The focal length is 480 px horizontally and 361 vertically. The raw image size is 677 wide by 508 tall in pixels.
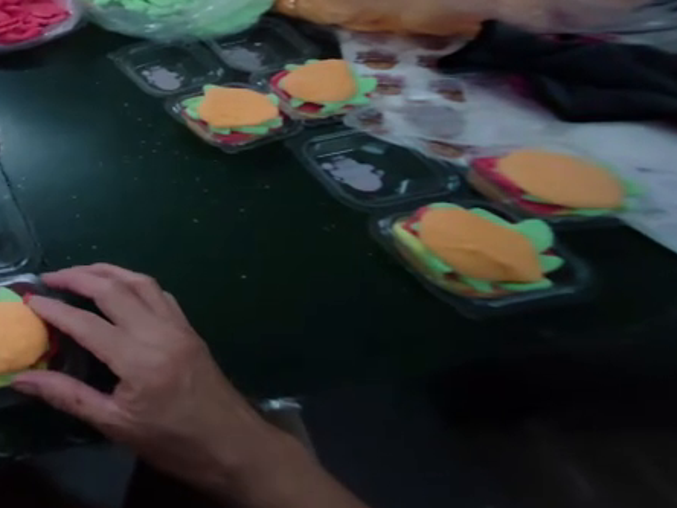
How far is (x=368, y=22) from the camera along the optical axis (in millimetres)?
599

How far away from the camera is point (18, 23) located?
39.5 centimetres

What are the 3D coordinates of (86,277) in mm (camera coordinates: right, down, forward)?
(-115, 31, 290)

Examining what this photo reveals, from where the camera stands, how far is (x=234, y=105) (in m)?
0.432

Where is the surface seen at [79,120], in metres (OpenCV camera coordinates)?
(-0.171, -0.139, 0.407)

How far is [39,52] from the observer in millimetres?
458

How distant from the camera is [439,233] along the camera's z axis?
428mm

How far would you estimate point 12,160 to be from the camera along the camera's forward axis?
355mm

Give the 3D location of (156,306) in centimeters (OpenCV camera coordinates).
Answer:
(-7.9, 4.7, 30.3)

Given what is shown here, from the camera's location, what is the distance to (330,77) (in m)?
0.494

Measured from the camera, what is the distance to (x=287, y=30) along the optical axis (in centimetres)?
54.3

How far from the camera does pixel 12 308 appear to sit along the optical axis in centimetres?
27.2
